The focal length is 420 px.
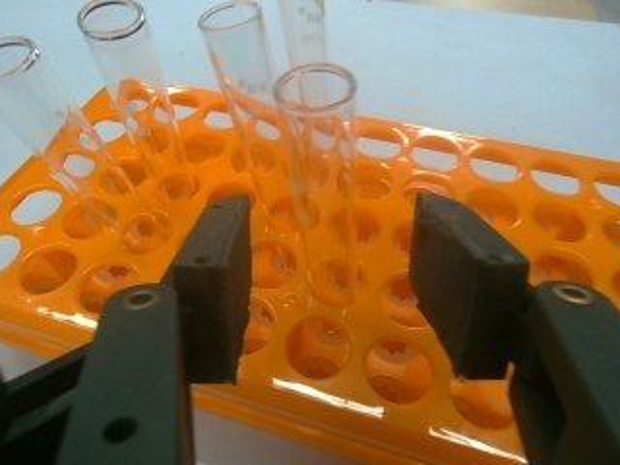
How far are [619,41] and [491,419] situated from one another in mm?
334

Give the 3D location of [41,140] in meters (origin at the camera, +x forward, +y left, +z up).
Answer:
(0.095, 0.062, 0.021)

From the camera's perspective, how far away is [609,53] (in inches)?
11.93

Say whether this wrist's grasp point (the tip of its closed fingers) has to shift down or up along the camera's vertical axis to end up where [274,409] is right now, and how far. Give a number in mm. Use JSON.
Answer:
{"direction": "down", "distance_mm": 41}

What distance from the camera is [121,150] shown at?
16.7cm

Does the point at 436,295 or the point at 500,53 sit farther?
the point at 500,53

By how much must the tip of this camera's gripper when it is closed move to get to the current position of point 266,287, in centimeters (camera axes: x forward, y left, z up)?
(1.7, 2.0, -1.1)

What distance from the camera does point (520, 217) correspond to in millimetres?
146

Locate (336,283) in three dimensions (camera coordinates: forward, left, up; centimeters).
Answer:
(12.7, -0.8, -1.5)

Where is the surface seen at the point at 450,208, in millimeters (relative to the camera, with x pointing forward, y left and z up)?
(95, -31, 5)

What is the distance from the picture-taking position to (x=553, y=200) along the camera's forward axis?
0.490 feet

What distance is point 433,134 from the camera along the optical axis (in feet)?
0.564

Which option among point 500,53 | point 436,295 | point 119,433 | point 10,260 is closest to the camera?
point 119,433

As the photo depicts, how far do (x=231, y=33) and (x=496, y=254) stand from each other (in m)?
0.075

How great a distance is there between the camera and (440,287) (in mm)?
88

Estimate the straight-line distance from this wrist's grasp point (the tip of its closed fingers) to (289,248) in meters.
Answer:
0.028

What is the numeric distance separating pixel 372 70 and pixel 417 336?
222 millimetres

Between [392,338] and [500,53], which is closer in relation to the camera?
[392,338]

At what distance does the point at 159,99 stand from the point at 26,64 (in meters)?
0.035

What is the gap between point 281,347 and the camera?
0.115 metres

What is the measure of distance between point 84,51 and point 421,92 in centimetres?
24.6

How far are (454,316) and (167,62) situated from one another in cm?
28.6

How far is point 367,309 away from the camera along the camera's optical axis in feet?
0.402

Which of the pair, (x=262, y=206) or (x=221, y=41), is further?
(x=262, y=206)

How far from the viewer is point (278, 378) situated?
0.110 meters

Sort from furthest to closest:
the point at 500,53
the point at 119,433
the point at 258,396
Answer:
1. the point at 500,53
2. the point at 258,396
3. the point at 119,433

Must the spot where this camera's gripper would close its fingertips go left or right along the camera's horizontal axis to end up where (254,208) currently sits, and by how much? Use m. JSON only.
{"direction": "left", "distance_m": 0.026}
